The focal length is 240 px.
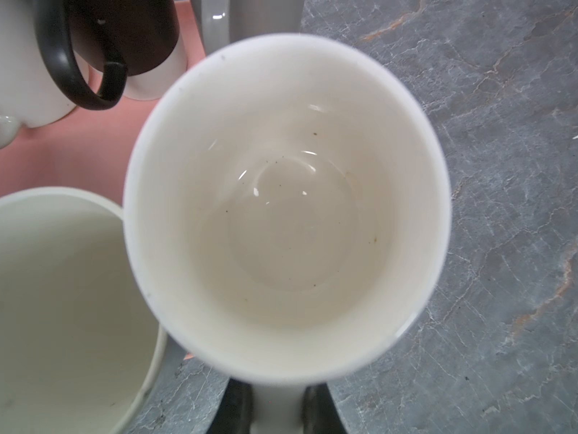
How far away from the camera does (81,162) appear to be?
0.181 m

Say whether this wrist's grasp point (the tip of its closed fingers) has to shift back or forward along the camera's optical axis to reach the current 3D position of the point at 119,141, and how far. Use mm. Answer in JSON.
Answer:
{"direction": "forward", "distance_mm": 93}

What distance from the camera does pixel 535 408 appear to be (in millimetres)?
188

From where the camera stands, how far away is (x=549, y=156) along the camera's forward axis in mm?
235

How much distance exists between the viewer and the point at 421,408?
0.234 ft

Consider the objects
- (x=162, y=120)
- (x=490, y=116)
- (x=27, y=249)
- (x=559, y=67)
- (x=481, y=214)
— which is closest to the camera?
(x=162, y=120)

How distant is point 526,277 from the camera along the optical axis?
0.684 ft

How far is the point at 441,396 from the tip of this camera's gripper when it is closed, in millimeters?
161

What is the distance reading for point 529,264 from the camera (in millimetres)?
211

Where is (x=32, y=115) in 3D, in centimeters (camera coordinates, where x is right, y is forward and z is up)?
(-18.7, 16.6, 6.9)

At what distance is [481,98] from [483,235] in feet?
0.415

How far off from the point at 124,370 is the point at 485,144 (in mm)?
316

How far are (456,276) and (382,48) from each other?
207mm

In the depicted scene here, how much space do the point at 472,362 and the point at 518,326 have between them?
49 millimetres

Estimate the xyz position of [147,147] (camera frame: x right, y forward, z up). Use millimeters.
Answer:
(-36, 59, 16)

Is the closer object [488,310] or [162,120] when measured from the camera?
[162,120]

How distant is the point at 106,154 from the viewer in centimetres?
18.4

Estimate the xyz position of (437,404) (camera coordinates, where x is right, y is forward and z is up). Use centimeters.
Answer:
(4.0, 6.7, -4.7)

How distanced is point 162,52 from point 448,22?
280mm

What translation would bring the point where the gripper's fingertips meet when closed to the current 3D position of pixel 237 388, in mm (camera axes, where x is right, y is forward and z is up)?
(-9, -29, 6)

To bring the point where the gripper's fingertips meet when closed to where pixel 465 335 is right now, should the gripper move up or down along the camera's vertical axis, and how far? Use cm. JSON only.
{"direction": "down", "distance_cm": 3.5}

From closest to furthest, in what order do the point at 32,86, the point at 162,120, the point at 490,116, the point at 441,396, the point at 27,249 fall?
the point at 162,120, the point at 27,249, the point at 32,86, the point at 441,396, the point at 490,116

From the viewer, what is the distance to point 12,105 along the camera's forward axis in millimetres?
152

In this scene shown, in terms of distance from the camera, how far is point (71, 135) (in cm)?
18.4

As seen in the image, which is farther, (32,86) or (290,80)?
(32,86)

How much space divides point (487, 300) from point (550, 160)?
0.468 ft

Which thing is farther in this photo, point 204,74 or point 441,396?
point 441,396
